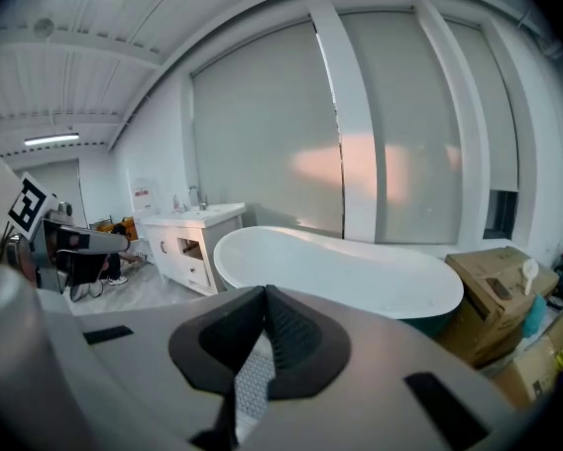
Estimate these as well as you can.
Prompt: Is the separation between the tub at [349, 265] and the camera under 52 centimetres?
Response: No

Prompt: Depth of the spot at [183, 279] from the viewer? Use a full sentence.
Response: The camera sees the spot at [183, 279] at a depth of 114.1 centimetres.

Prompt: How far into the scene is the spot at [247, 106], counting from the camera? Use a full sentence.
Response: The spot at [247, 106] appears at a camera distance of 113.4 centimetres.

